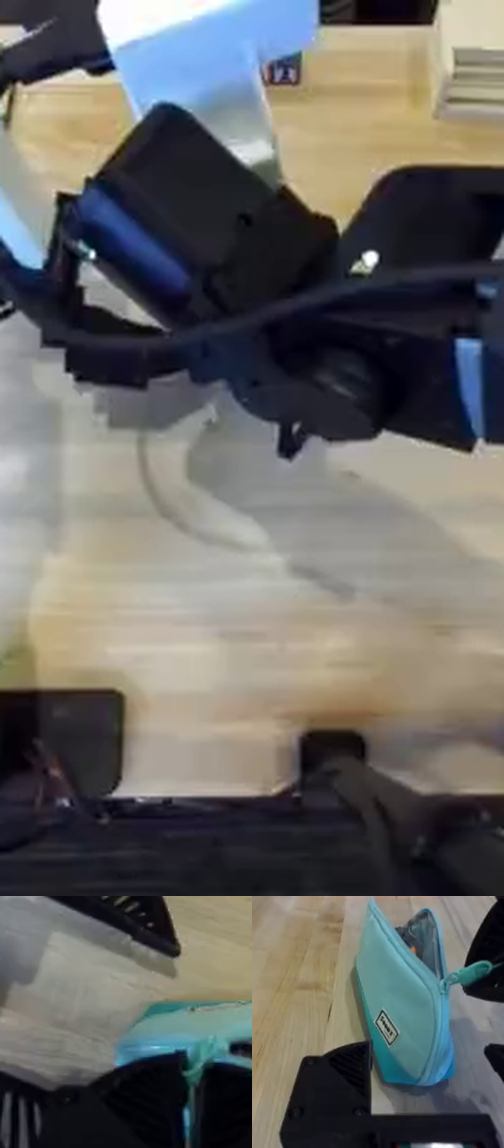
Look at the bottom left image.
camera-to-point 235,965 distance (centimetres) = 33
point 118,992 depth estimate (centimetres) = 33
lens-to-point 90,939 distance (centimetres) = 33
deeper object, point 155,948 vs point 76,1043 = point 76,1043
direct distance point 155,948–point 90,939 (centimetres) = 8
depth to point 52,941 (centimetres) = 33
